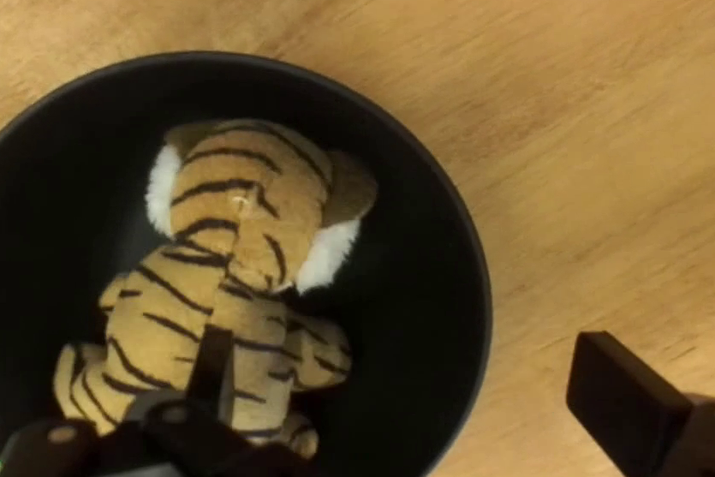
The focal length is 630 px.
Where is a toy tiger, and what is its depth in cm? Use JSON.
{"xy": [259, 199], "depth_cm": 18.7}
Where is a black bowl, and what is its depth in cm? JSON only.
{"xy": [45, 223], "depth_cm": 21.6}
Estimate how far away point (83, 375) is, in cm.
20.6
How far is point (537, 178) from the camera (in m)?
0.241
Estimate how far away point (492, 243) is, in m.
0.251
